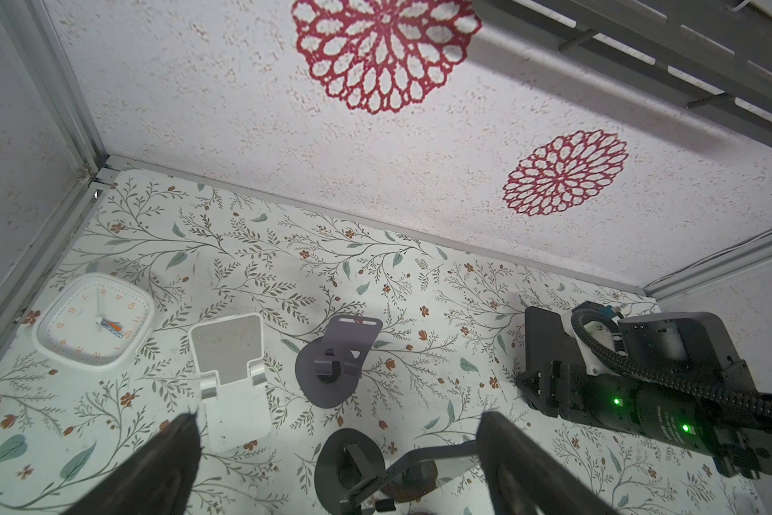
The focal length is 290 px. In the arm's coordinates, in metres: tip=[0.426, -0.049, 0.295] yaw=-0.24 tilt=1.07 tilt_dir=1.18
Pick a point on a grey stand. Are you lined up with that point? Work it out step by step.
Grey stand: at (329, 361)
Where the gripper would land if lowered vertically: (280, 455)
Gap right in the image ~ 0.040 m
Gap up in the image ~ 0.084 m
Image right, in the arm's axes = (cos(yaw), sin(yaw)) = (cos(-0.24), sin(-0.24)) = (0.971, -0.238)
Image up, in the arm's axes = (-sin(yaw), cos(yaw)) = (0.238, 0.971)
Move = gap right * image right + gap up * image up = 0.040 * (0.971, -0.238) + 0.084 * (0.238, 0.971) = (0.059, 0.072) m
Goal = tip + move = (0.426, -0.049) + (0.059, 0.072) = (0.485, 0.023) m
Length of the move = sqrt(0.059**2 + 0.072**2) = 0.093 m
Lined up (within 0.02 m)? 0.093 >= 0.02, so no
